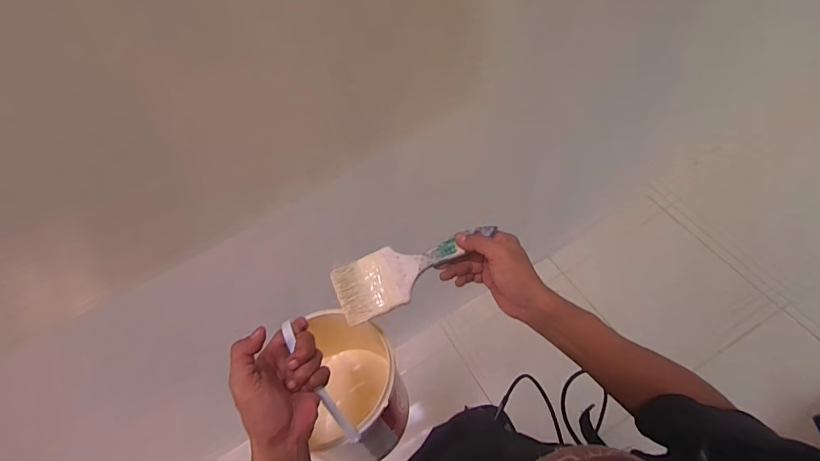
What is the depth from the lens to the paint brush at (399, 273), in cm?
52.8
